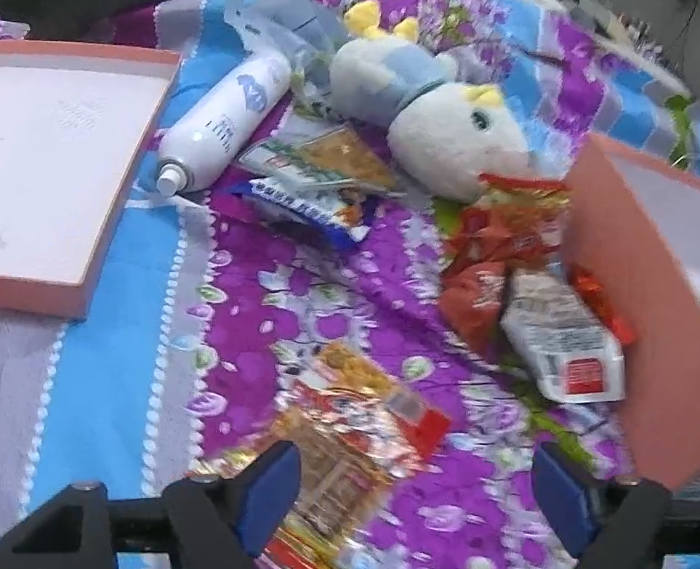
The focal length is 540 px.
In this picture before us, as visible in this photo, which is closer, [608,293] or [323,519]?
[323,519]

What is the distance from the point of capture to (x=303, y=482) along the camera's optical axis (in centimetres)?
28.3

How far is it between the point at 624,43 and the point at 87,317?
5.805 feet

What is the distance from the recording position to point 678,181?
0.525m

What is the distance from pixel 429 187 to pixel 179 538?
1.504 feet

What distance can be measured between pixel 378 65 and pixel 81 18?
1.243 ft

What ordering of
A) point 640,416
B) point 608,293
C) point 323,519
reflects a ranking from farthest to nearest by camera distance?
point 608,293 → point 640,416 → point 323,519

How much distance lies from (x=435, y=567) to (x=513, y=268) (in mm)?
245

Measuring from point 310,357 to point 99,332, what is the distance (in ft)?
0.458

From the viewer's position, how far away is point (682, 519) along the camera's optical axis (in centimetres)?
7.9

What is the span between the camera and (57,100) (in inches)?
18.83

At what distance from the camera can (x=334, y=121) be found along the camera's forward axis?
58.1 cm

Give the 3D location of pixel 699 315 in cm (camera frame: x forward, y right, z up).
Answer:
(31.3, 23.5, -1.7)

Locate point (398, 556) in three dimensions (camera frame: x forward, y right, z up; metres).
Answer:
(0.267, 0.023, -0.146)

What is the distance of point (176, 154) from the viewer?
1.328 ft

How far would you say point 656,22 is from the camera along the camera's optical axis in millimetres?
1898

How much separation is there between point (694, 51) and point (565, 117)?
1.667 m

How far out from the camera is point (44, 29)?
551 millimetres

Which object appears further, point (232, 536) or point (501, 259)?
point (501, 259)

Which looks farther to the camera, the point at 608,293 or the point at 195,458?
the point at 608,293

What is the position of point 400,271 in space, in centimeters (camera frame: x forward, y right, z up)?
(43.8, 4.1, 1.1)

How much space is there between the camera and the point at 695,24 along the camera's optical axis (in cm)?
177.5

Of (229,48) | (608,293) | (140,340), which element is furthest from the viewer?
(229,48)
